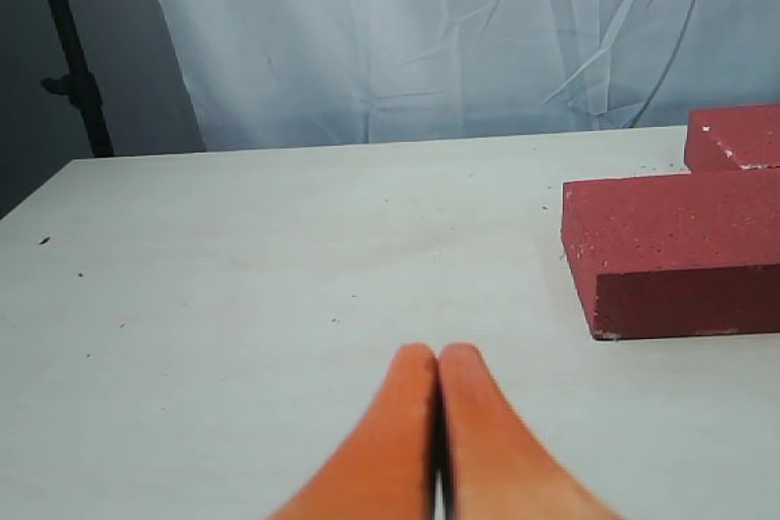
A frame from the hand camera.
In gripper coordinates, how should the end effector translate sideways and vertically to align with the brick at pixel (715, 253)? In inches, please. You'd move 6.5 inches to the right and 3.3 inches down.
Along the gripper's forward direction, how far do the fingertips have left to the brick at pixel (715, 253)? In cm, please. Around 25.9 centimeters forward.
